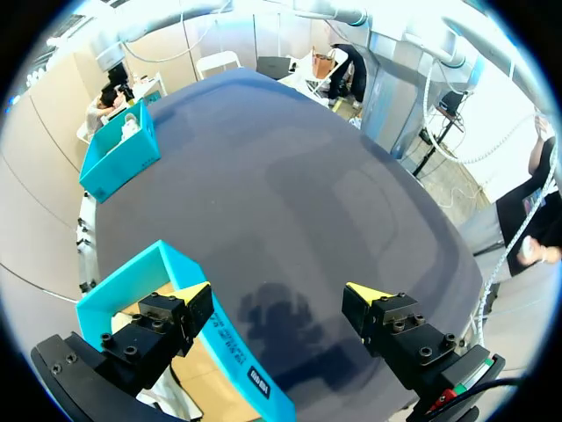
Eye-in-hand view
**In three-dimensional space, how far apart are the box wall at [225, 339] and the point at [399, 96]?
[A] 38.8 in
[B] 78.5 in
[C] 158.9 in**
[A]

**The box wall at [225, 339] and the point at [321, 334]: which of them is farther from the lens?
[A] the box wall at [225, 339]
[B] the point at [321, 334]**
[B]

**What's the camera's distance to the point at [284, 252]?
[A] 30.3 in
[B] 14.8 in
[C] 62.0 in
[D] 7.2 in**
[B]

**Work out how far the point at [378, 217] is from the camera's viewpoint.
[A] 16.2 in
[B] 28.7 in**
[A]

**What's the range from the camera to the point at [303, 214]?
[A] 7.6 in
[B] 16.3 in
[C] 35.2 in
[D] 3.5 in**
[B]

**Taking the point at [301, 331] as the reference, how far behind it is the point at [399, 96] in depth?
[A] 5.7 in
[B] 10.1 in**
[B]

**Estimate the distance from the camera to the point at [250, 143].
[A] 20.9 in
[B] 36.5 in**
[A]

**The point at [303, 214] and the point at [284, 252]: distance?
[A] 0.9 in
[B] 3.8 in
[C] 8.0 in
[D] 1.8 in**
[B]

